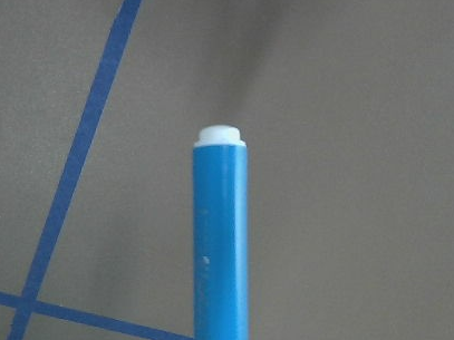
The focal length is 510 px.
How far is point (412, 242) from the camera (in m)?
0.35
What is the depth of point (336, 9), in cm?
27.7
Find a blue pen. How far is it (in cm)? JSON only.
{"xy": [218, 153], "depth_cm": 12.7}
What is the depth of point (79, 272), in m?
0.33
